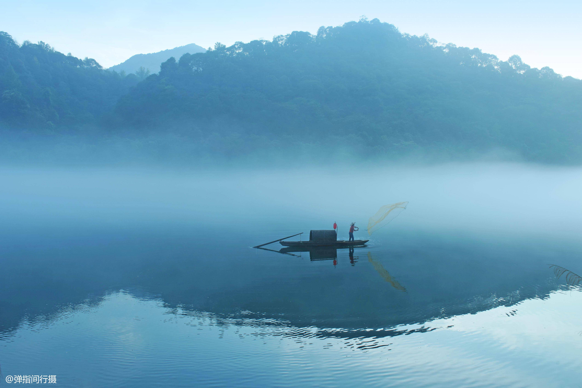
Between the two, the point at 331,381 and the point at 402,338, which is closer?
the point at 331,381

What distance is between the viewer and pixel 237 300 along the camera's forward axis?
20016mm

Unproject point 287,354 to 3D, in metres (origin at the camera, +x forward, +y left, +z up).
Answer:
(14.17, 0.12, -6.32)

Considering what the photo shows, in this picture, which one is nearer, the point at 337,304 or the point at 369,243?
the point at 337,304

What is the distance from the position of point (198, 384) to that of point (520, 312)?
16.5 metres

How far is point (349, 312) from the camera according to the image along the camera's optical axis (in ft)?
60.6

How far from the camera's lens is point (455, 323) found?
17.4 meters

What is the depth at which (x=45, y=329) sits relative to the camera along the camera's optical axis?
52.9 ft

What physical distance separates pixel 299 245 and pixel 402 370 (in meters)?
19.3

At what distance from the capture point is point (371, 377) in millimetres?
12555

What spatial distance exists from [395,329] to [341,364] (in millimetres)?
4376

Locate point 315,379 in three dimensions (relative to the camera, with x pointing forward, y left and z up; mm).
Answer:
(12414, -860, -6398)

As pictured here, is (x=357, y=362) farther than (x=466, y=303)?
No

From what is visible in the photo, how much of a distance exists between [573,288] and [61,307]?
98.1ft

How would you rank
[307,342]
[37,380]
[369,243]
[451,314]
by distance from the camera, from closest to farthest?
[37,380] → [307,342] → [451,314] → [369,243]

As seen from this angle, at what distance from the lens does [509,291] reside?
2211 centimetres

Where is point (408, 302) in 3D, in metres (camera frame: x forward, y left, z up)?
(19.95, -6.49, -6.03)

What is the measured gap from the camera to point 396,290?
21906 mm

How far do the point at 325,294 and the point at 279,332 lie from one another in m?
5.46

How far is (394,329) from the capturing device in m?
16.6

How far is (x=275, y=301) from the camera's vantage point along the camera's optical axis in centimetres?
1980

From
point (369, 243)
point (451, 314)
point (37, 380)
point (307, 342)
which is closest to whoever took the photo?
point (37, 380)

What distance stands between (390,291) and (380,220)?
938 cm
